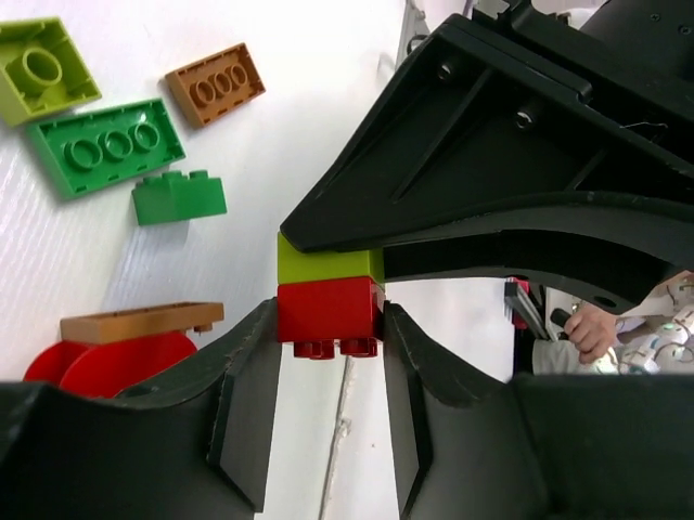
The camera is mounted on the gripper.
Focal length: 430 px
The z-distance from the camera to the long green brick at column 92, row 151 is 8 in.
